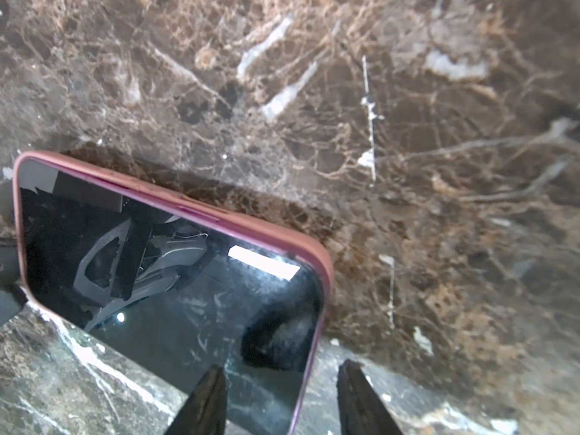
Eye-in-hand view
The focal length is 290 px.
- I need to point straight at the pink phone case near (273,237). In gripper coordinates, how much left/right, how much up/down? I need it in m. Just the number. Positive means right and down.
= -0.002, -0.038
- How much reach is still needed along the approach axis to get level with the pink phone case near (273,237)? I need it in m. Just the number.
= 0.022
